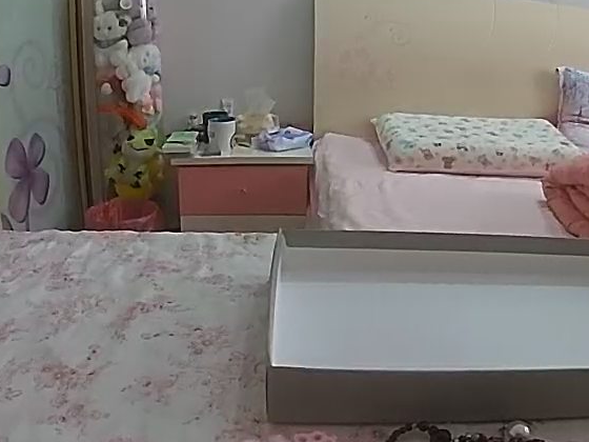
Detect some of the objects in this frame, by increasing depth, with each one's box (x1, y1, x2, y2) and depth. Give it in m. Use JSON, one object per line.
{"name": "floral pillow", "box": [373, 114, 578, 178], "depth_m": 1.958}
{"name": "pink nightstand", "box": [168, 148, 313, 233], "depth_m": 2.137}

